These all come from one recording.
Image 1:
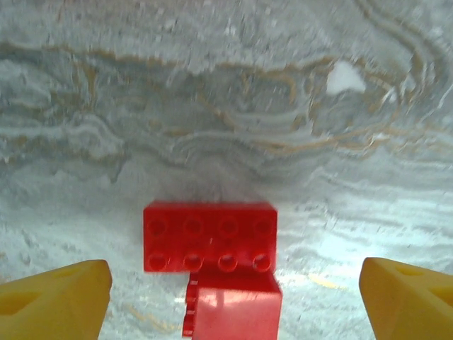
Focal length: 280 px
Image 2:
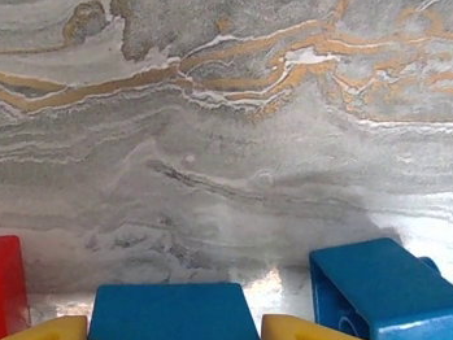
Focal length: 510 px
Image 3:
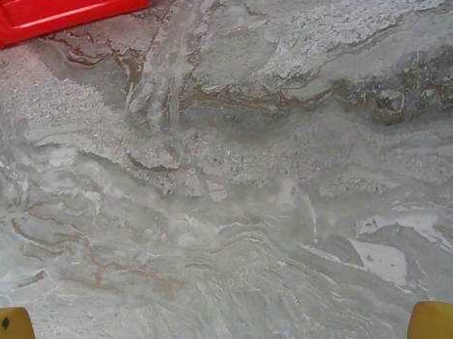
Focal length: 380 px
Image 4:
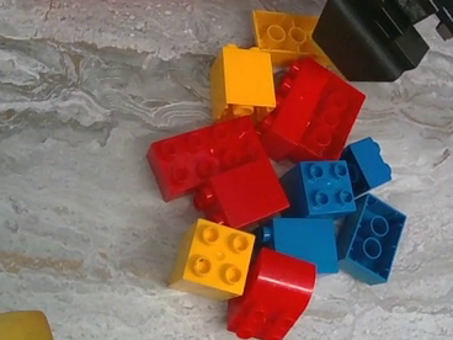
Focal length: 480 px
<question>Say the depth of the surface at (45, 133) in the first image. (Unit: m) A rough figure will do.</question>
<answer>approx. 0.14 m</answer>
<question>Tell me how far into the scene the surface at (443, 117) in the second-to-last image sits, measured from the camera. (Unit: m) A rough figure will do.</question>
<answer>approx. 0.24 m</answer>
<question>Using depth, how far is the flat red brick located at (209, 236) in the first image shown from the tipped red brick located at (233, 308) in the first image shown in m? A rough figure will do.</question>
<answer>approx. 0.03 m</answer>
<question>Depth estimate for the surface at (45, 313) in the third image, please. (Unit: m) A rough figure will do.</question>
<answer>approx. 0.26 m</answer>
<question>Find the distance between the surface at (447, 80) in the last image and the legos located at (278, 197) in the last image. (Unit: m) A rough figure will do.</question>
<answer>approx. 0.22 m</answer>
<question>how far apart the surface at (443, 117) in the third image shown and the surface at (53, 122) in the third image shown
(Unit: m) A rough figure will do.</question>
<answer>approx. 0.28 m</answer>
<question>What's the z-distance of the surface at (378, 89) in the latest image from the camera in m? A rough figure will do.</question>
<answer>approx. 0.36 m</answer>
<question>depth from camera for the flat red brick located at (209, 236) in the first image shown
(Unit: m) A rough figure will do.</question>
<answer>approx. 0.13 m</answer>
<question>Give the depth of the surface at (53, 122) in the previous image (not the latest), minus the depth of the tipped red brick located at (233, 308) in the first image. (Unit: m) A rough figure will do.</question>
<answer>0.18 m</answer>
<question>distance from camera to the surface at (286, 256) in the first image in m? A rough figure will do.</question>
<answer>approx. 0.15 m</answer>
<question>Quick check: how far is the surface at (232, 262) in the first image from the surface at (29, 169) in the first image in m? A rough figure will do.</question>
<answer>approx. 0.12 m</answer>
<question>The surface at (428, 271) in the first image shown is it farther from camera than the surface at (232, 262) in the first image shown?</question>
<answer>nope</answer>
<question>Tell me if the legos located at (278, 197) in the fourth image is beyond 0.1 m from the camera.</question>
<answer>yep</answer>
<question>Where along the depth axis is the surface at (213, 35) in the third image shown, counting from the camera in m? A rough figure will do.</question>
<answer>approx. 0.29 m</answer>
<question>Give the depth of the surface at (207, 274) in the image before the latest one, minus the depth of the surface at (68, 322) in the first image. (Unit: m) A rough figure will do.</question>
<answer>0.17 m</answer>
